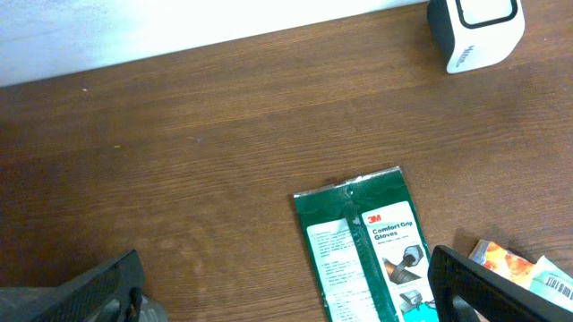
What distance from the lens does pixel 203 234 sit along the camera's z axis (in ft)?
1.25

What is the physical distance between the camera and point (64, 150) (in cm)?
44.3

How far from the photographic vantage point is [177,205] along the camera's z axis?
397 millimetres

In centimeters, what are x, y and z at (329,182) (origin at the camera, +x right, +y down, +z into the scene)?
(5.7, 2.8, 38.7)

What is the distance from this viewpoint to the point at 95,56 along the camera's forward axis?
1.545 ft

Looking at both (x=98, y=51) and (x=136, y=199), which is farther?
(x=98, y=51)

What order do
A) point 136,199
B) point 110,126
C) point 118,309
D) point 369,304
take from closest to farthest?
1. point 118,309
2. point 369,304
3. point 136,199
4. point 110,126

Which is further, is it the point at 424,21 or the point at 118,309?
the point at 424,21

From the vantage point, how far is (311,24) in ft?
1.56

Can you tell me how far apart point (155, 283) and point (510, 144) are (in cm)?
49.6

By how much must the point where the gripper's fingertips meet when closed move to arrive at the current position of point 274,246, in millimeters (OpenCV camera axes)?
(-15, 74, 273)

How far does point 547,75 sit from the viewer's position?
40.7cm

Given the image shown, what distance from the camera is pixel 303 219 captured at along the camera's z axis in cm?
36.8

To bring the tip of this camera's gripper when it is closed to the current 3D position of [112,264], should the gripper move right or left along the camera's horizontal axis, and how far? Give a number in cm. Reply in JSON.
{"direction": "left", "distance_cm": 4.8}

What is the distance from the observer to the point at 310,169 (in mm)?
396

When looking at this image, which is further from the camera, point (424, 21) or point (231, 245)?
point (424, 21)

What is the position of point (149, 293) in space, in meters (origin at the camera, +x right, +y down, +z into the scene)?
(-0.174, 0.167, 0.364)

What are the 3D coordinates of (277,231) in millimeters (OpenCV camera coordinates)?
(-12, 89, 374)

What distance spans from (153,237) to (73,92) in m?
0.29

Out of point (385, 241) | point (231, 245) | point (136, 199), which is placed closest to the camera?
point (385, 241)

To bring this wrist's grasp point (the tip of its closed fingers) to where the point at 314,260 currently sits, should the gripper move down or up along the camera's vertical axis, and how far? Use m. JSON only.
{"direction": "down", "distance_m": 0.085}

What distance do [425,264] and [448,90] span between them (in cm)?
24.6

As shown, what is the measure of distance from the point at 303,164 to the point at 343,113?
9.6 centimetres

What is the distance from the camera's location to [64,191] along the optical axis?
1.380ft

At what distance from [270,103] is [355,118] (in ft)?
0.42

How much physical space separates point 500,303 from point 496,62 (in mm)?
461

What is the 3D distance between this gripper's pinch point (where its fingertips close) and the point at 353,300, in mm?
271
